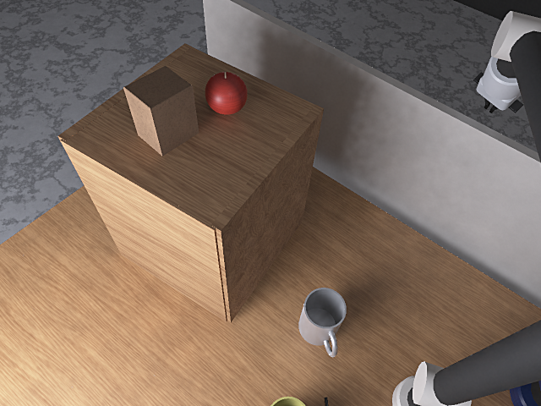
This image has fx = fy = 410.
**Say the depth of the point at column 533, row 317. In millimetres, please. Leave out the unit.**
839

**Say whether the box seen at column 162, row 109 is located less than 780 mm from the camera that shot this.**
Yes.

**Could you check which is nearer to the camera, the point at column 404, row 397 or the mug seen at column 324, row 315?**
point at column 404, row 397

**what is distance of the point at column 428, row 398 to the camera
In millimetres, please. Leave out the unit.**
606

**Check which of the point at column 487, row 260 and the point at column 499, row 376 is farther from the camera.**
point at column 487, row 260

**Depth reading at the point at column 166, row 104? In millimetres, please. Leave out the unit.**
538

